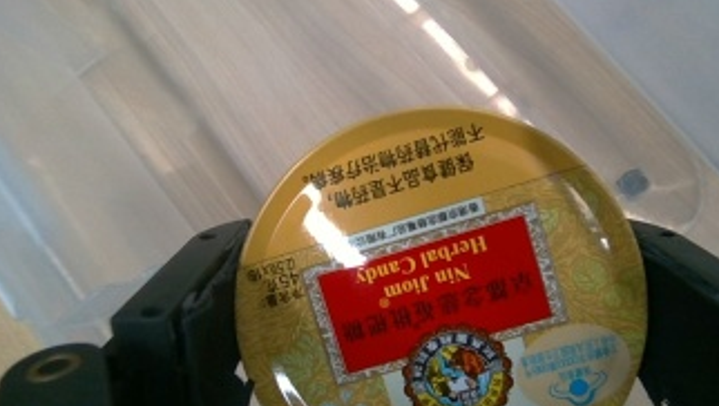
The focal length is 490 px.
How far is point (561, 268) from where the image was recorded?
74 millimetres

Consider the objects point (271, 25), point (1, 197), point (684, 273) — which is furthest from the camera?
point (271, 25)

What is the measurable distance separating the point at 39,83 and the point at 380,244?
0.212 metres

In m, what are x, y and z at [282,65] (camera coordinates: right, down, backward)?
(-0.032, -0.058, -0.210)

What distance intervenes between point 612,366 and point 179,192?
0.176 m

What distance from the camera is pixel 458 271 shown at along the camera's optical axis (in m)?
0.075

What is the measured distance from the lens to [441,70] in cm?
20.3

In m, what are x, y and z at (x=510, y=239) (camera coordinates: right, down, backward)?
(0.024, 0.006, -0.074)

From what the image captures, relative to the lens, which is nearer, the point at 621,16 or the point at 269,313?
the point at 269,313

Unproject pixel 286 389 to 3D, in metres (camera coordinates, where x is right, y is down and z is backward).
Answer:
(-0.011, 0.030, -0.078)

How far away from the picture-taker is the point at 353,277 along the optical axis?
0.249 feet

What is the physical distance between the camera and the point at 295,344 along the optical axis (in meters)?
0.077

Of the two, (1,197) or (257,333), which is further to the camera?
(1,197)

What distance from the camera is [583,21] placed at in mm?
201

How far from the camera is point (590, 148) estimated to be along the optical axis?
191 millimetres

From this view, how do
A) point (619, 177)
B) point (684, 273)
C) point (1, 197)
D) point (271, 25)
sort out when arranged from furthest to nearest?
point (271, 25) → point (619, 177) → point (1, 197) → point (684, 273)

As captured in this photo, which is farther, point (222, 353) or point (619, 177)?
point (619, 177)

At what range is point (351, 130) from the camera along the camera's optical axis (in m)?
0.077

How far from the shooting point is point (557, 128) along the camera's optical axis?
0.636 ft

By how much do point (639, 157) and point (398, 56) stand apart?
0.107 meters

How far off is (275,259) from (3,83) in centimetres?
21.3

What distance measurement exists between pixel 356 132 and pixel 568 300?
1.67 inches

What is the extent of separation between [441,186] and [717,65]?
0.616 feet
